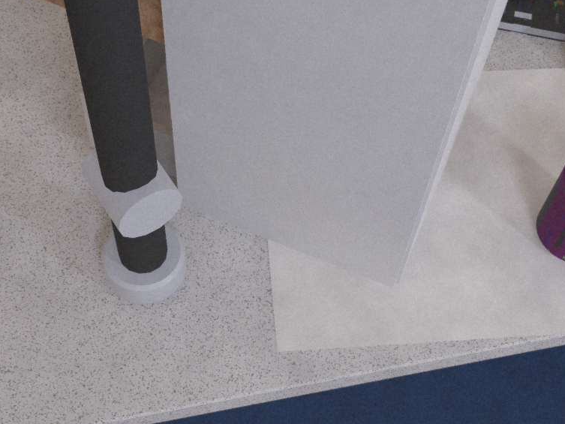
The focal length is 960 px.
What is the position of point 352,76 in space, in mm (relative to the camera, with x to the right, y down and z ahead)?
(50, -97, 692)

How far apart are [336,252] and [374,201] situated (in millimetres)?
113

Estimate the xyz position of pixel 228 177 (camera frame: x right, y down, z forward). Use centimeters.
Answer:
(-4.9, -3.2, 87.9)

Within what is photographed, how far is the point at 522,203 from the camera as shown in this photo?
98.1 centimetres

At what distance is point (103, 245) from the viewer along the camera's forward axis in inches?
35.41

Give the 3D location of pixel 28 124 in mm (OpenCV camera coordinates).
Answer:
(-265, -91, 1002)

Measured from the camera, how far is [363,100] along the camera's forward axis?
2.326ft

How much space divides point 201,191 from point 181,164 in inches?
1.58

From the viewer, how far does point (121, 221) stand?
763mm

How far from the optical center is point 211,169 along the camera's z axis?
88.0 centimetres

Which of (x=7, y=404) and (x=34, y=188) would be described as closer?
(x=7, y=404)

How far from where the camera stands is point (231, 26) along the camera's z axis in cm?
70.0

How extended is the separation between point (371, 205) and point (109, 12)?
32.2 centimetres

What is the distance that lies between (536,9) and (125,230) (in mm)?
582

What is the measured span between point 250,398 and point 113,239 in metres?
0.20

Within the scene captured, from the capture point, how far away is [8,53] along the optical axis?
1.05 m

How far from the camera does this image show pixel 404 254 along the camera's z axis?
2.840 ft

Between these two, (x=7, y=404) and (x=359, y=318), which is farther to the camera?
(x=359, y=318)

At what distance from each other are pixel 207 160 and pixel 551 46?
0.46 metres

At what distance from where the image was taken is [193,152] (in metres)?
0.87
